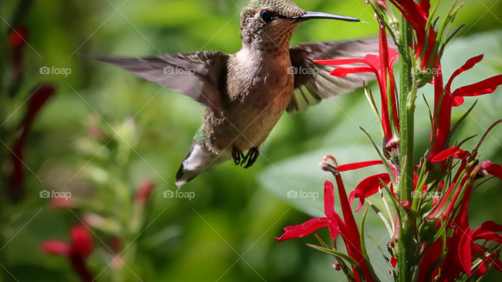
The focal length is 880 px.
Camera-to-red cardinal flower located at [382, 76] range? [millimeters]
It's about 248 mm away.
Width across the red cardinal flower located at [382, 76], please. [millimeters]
24 mm, roughly.
